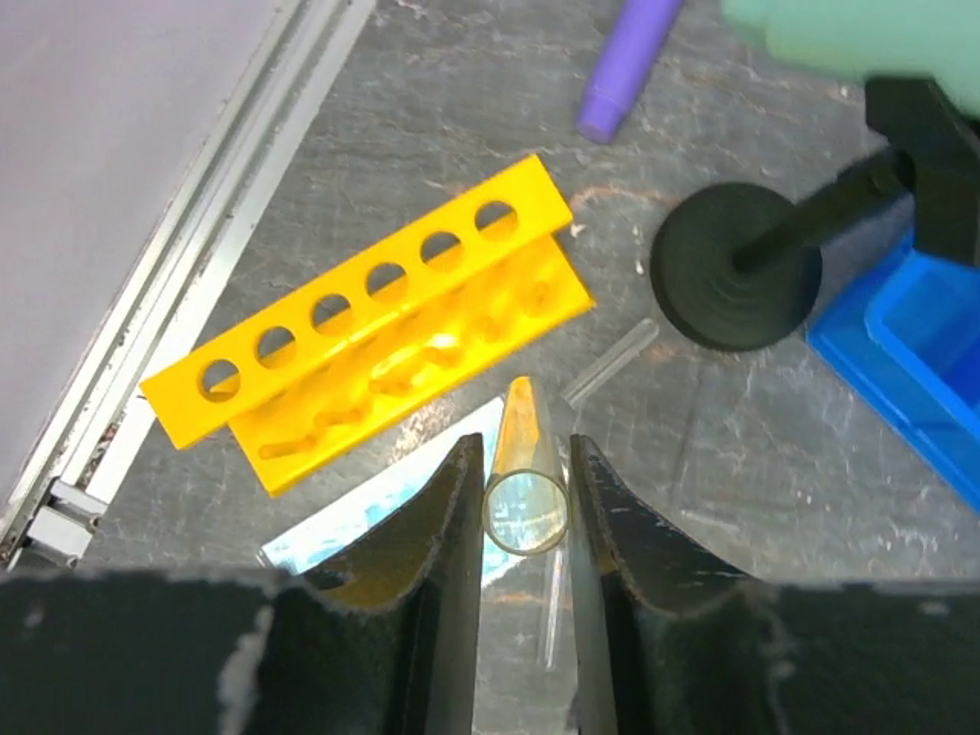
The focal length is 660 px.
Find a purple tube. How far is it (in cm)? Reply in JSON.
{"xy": [614, 84], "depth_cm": 40.8}
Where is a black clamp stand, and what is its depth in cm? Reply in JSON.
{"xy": [735, 267], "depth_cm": 41.0}
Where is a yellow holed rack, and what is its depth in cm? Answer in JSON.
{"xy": [447, 282], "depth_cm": 33.2}
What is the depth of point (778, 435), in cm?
42.7
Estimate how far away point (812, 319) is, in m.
0.433
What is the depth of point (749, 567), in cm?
42.1
